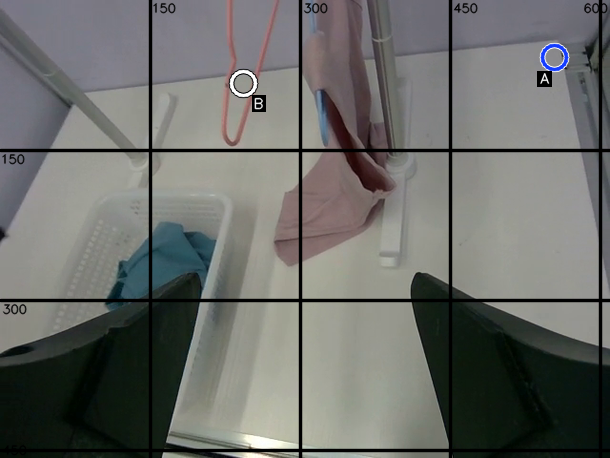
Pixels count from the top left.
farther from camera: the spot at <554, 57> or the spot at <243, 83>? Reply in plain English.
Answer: The spot at <243, 83> is farther.
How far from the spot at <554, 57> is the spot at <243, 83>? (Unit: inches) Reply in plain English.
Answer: 23.7 in
